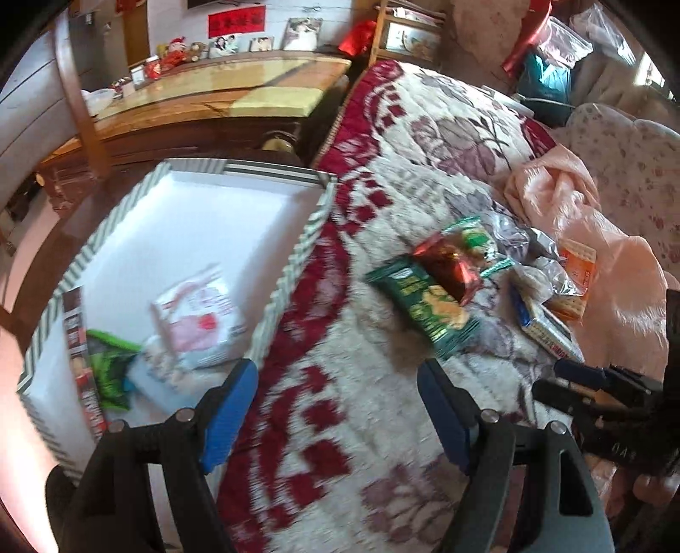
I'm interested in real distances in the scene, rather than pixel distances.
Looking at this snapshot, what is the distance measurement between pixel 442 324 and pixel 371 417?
0.282 ft

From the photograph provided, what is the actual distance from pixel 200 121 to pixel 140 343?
1.735 ft

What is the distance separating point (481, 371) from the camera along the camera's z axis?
192 mm

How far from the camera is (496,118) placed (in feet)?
1.232

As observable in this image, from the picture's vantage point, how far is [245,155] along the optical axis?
1.004ft

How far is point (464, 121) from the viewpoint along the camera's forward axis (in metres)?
0.364

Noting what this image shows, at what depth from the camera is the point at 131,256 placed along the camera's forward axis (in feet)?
0.675

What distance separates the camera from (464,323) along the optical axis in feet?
0.614

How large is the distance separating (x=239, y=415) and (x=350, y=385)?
4.24 inches

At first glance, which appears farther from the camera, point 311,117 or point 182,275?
point 311,117

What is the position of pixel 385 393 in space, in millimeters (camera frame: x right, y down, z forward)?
(36, 73, 179)

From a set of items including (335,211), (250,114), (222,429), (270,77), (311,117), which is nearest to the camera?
(222,429)

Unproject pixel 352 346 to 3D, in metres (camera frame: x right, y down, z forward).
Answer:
(0.012, 0.040, 0.197)

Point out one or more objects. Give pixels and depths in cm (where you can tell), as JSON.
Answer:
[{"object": "pink-and-white packet", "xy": [200, 315], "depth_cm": 16.3}, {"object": "wooden table", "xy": [221, 98], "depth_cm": 43.0}, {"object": "long dark packet", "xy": [81, 362]}, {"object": "green packet", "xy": [111, 370]}, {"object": "green-and-white striped box", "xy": [298, 251], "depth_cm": 17.7}]

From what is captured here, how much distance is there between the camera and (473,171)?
1.280ft

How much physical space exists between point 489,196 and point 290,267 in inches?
15.36

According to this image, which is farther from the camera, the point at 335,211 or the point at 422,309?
the point at 335,211

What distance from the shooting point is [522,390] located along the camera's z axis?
0.616ft
